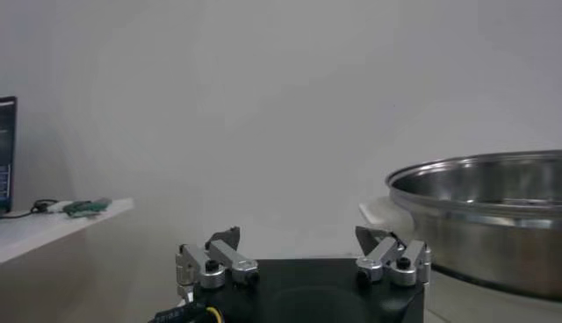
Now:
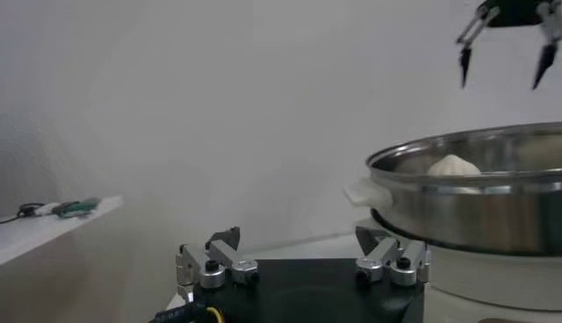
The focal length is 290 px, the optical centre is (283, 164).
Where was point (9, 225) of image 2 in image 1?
[22, 220]
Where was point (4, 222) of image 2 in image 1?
[18, 217]
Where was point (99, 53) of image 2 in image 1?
[123, 56]
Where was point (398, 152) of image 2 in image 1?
[421, 171]
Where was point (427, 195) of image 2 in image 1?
[452, 222]
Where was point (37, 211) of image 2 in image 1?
[49, 208]
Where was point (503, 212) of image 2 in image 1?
[543, 250]
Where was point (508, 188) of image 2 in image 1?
[549, 222]
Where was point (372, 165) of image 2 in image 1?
[392, 184]
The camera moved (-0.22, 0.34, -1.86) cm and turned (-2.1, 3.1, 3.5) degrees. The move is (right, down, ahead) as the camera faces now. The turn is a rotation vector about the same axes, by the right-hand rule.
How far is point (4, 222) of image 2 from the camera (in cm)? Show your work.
Match in image 1: (18, 217)
Lens distortion: small
Without the rotation = (18, 217) rotated by (2.1, -3.1, -3.5) degrees = (-7, 226)
Parallax in x = -7 - 4 = -11 px
Pixels from centre = -7 - 283 = -290 px
Depth = (focal length * move right - pixels from centre * move ahead) / parallax = (290 * (-0.22) - (-290) * (-1.86)) / (-11) = (-63.8 - 539.4) / (-11) = -603.2 / (-11) = 54.8 cm
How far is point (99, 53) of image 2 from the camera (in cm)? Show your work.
Match in image 1: (123, 56)
Lens distortion: small
Without the rotation = (123, 56) rotated by (2.1, -3.1, -3.5) degrees = (92, 51)
Parallax in x = 92 - 99 = -7 px, too small to triangulate
Depth by eye ~ 65.4 cm
